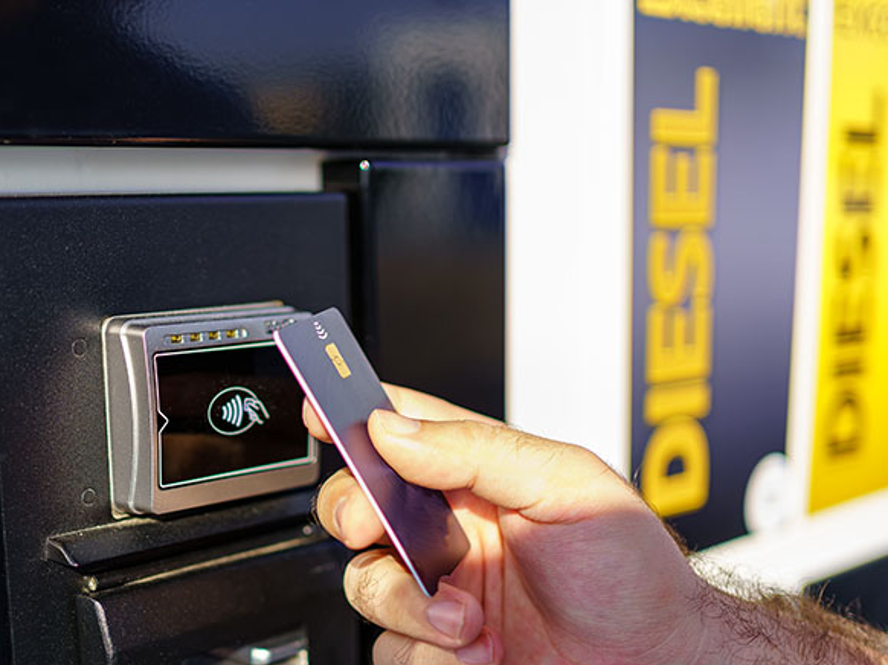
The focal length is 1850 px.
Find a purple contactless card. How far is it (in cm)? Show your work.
Location: (348, 430)
Endpoints: (302, 321), (443, 574)
Size in the image = sqrt((443 - 302)^2 + (574 - 321)^2) = 290 px
Physical size: about 8.2 cm
Depth = focal length * physical size / size in the image = 1850 * 8.2 / 290 = 52.3 cm
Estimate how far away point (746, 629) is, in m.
0.626
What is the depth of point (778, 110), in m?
0.750
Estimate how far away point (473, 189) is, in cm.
59.4
